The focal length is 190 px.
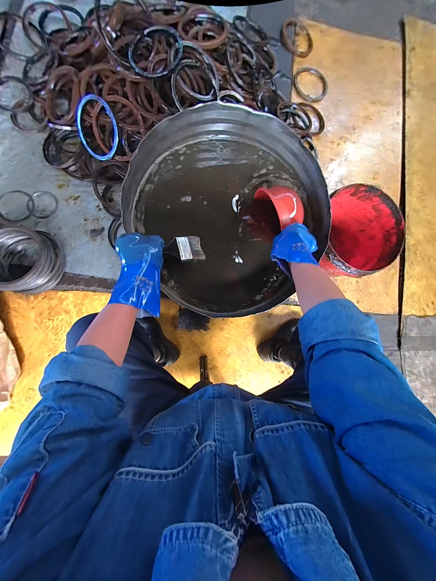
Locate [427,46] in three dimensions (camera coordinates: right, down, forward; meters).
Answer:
(1.218, -1.427, 1.130)

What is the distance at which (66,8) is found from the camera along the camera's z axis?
0.904 m

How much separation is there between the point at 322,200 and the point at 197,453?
65.0 centimetres

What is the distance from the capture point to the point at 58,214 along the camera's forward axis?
0.840 m

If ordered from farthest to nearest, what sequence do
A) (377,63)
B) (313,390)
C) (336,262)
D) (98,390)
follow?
(377,63) → (336,262) → (313,390) → (98,390)

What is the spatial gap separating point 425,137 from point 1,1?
2.291 m

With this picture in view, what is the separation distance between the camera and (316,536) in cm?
12.3

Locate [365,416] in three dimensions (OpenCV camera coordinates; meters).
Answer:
(0.150, 0.129, 0.197)

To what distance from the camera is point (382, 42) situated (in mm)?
1104

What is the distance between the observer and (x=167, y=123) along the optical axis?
50.5 centimetres

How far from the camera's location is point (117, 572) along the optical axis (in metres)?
0.142

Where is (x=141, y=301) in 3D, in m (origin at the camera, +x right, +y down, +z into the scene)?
(-0.154, 0.022, 0.382)

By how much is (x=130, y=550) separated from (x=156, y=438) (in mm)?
98

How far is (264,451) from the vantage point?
216 mm

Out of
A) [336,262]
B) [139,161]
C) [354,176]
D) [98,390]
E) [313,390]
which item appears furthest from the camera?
[354,176]

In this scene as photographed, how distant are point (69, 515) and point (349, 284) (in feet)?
3.656

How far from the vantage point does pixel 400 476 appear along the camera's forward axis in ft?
0.520

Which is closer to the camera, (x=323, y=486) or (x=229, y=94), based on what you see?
(x=323, y=486)

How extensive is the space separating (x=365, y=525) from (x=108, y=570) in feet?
0.654

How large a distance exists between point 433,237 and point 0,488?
1.572 metres

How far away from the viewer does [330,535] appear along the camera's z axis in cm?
12.9

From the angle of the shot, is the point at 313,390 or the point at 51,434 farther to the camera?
the point at 313,390

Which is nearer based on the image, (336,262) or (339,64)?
(336,262)
